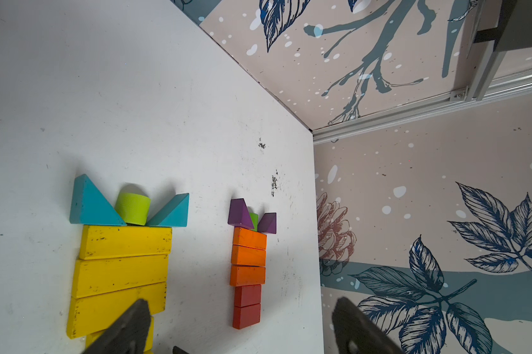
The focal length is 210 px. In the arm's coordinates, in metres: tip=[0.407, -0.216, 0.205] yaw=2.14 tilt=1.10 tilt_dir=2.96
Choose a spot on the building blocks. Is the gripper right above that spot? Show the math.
Building blocks: pixel (123, 242)
Spot straight below the gripper: (90, 273)
Gap right in the picture ≈ 0.026 m
Gap up in the picture ≈ 0.026 m
Picture right, in the arm's axes = (cos(yaw), sin(yaw)) = (cos(2.14), sin(2.14)) = (-0.539, 0.842)
Picture up, in the arm's axes = (-sin(yaw), cos(yaw)) = (-0.842, -0.539)
Move = gap right * picture right + gap up * picture up = 0.026 * (-0.539, 0.842) + 0.026 * (-0.842, -0.539) = (-0.036, 0.008) m
Target = tip + move = (0.407, -0.216) + (-0.036, 0.008) = (0.371, -0.208) m
Distance to move = sqrt((-0.036)^2 + 0.008^2) = 0.037 m
Lined up (within 0.02 m)? 0.037 >= 0.02, so no
